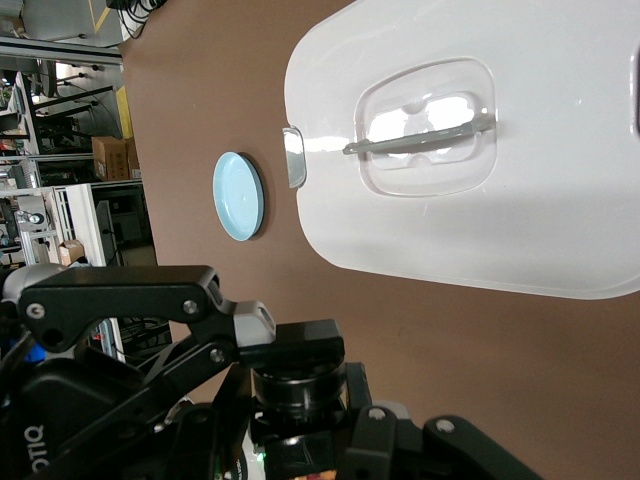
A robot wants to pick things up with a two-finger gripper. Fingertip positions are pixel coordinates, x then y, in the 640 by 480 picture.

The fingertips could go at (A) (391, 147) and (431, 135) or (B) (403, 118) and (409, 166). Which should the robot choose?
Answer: B

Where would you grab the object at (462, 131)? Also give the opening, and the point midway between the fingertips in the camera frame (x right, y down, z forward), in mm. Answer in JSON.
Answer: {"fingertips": [[405, 124], [408, 160]], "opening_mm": 28, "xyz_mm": [66, -77, 299]}

